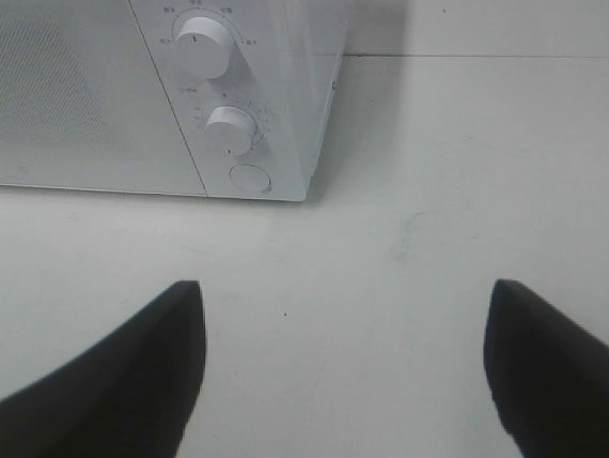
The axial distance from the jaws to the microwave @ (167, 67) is 28.4 centimeters.
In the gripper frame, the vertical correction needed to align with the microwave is 1.1 centimeters up.
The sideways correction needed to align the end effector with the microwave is 11.8 centimeters to the left.
